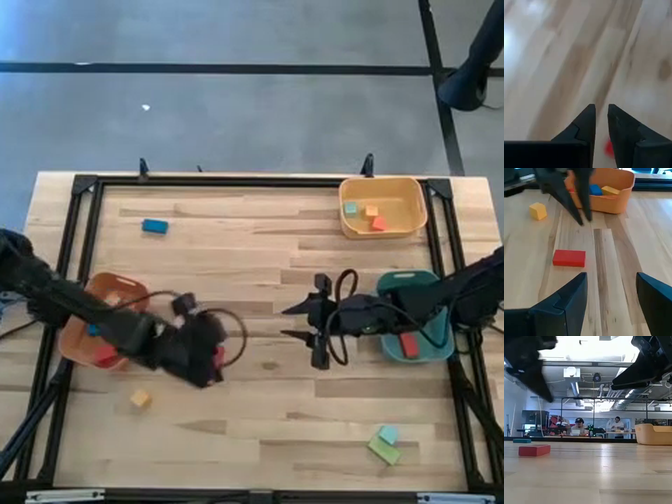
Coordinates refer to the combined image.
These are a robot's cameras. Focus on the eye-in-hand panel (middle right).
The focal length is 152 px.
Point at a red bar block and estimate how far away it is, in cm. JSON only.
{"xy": [569, 258], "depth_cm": 28.9}
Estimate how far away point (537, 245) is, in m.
0.325
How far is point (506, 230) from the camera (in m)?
0.352
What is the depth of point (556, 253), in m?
0.297
